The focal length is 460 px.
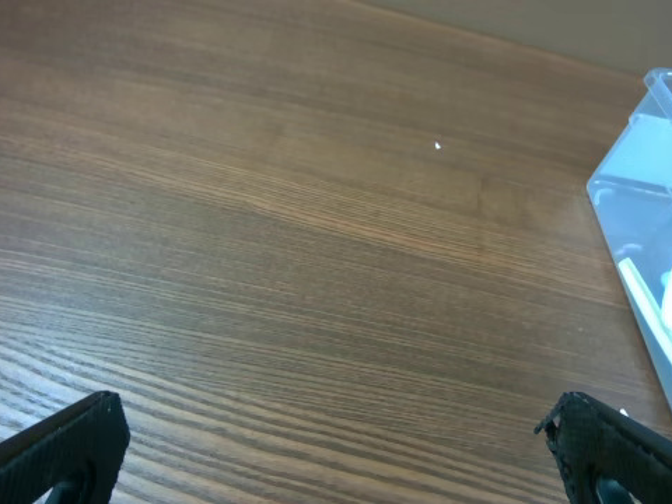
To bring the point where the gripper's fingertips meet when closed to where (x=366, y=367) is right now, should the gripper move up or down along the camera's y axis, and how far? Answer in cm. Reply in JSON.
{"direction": "down", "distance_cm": 2.7}

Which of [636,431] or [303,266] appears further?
[303,266]

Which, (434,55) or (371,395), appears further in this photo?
(434,55)

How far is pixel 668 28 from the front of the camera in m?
0.504

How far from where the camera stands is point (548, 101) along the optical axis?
46.0 centimetres

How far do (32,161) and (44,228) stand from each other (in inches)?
2.43

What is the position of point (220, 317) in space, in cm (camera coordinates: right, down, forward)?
(-6.2, 3.5, 24.4)

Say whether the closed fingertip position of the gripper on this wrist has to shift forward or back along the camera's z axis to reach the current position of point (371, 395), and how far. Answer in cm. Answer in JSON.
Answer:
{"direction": "forward", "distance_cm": 13.4}

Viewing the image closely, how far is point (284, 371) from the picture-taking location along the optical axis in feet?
0.754

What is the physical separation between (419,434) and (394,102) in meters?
0.292

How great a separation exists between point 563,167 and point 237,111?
0.279m

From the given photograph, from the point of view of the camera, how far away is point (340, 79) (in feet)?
1.374

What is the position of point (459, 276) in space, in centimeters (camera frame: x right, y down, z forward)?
(7.9, 1.6, 28.9)

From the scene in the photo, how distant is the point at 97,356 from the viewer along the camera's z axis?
220mm

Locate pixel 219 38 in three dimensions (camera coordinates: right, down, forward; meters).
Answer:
(-0.111, -0.203, 0.431)

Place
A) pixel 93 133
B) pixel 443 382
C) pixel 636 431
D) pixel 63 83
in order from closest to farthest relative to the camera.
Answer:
pixel 636 431
pixel 443 382
pixel 93 133
pixel 63 83

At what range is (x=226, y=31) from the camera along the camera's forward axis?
442 millimetres

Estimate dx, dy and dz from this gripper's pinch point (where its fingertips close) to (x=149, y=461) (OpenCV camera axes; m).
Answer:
(-0.080, 0.056, 0.099)

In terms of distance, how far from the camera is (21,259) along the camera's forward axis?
24.7 cm

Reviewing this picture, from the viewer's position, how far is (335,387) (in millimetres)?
229

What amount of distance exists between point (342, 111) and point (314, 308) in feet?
0.656

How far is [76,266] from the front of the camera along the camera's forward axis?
0.249 meters

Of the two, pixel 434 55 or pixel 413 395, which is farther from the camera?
pixel 434 55

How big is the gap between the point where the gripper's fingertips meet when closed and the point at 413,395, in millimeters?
148

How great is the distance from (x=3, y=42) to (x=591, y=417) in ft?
1.557

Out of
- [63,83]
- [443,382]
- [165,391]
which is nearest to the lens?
[165,391]

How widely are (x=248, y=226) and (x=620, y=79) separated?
0.494m
